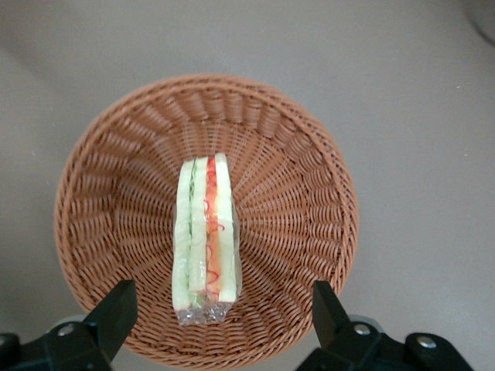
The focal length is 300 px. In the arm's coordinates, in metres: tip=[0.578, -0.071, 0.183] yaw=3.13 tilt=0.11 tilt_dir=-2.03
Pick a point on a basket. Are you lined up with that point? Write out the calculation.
Basket: at (302, 162)
Where the gripper would land: (229, 249)
Offset right in the image ≈ 0.077 m
Offset up in the image ≈ 0.068 m
Image right, in the arm's axes = (cos(yaw), sin(yaw)) = (cos(3.13), sin(3.13)) = (-1.000, 0.012)
Image up, in the arm's axes = (-sin(yaw), cos(yaw)) = (-0.012, -1.000)
Move = offset right × image right + offset up × image up = 0.077 × (-1.000, 0.012) + 0.068 × (-0.012, -1.000) = (-0.078, -0.067) m
Goal = tip + move = (0.578, -0.071) + (-0.078, -0.067) = (0.500, -0.138) m
Length of the move = √((-0.078)² + (-0.067)²) = 0.103 m
Lined up (within 0.02 m)? 0.103 ≥ 0.02, so no
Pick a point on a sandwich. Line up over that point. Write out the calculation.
Sandwich: at (205, 239)
Where the gripper would land: (229, 249)
Offset right in the image ≈ -0.019 m
Offset up in the image ≈ 0.007 m
Image right, in the arm's axes = (cos(yaw), sin(yaw)) = (cos(3.13), sin(3.13)) = (-1.000, 0.012)
Image up, in the arm's axes = (-sin(yaw), cos(yaw)) = (-0.012, -1.000)
Move = offset right × image right + offset up × image up = -0.019 × (-1.000, 0.012) + 0.007 × (-0.012, -1.000) = (0.019, -0.007) m
Goal = tip + move = (0.578, -0.071) + (0.019, -0.007) = (0.597, -0.078) m
Length of the move = √(0.019² + (-0.007)²) = 0.02025 m
Already lined up (within 0.02 m)? 0.02025 ≥ 0.02, so no
